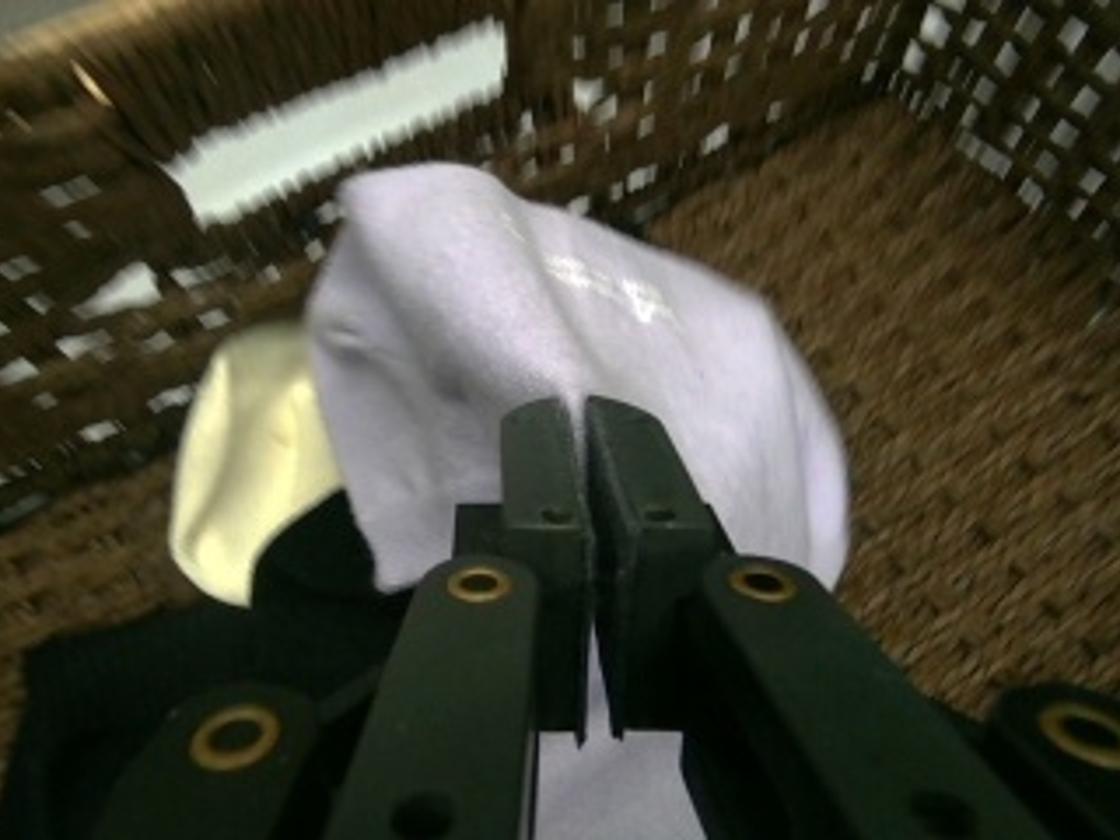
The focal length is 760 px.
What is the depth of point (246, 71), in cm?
13.8
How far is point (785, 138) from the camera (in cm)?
24.7
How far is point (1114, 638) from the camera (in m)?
0.186
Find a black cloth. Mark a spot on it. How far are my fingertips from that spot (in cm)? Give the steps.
Where the fingertips would meet: at (559, 470), depth ≈ 11.4 cm
Black cloth: at (110, 677), depth ≈ 16.9 cm
Ahead = object depth − fingertip depth = 16.9 − 11.4 = 5.5 cm
Right of the fingertips ≈ -9.6 cm
Down from the fingertips ≈ 5.0 cm
Distance = √(ahead² + right² + down²) = √(5.5² + (-9.6)² + 5.0²) = 12.1 cm
